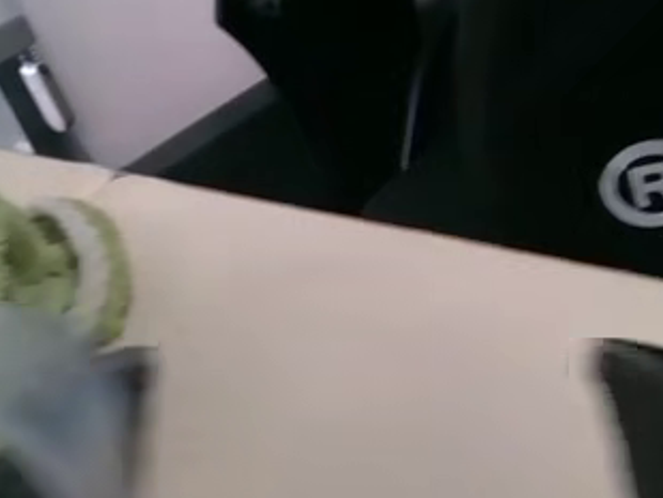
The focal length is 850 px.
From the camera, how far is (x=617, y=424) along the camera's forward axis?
0.337 ft

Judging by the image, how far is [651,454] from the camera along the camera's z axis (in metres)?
0.091

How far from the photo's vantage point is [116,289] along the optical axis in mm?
259

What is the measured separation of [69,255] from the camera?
0.863ft

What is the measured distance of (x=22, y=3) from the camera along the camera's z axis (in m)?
0.877

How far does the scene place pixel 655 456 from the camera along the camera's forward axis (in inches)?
3.57

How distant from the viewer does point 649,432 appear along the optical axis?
92mm

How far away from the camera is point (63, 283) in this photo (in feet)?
0.837
